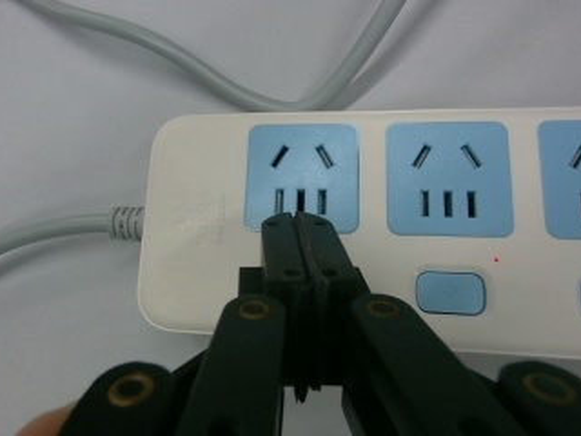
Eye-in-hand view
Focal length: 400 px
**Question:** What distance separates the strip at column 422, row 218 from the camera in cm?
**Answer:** 11.6

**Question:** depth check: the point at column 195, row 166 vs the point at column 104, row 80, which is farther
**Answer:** point at column 104, row 80

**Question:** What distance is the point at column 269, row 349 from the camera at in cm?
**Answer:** 6.1

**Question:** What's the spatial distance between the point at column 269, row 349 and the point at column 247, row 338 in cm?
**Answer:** 0.4

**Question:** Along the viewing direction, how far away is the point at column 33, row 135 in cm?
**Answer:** 16.6

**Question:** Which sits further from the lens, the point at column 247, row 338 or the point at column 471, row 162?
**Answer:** point at column 471, row 162

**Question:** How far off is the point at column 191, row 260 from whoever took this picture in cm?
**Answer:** 11.9

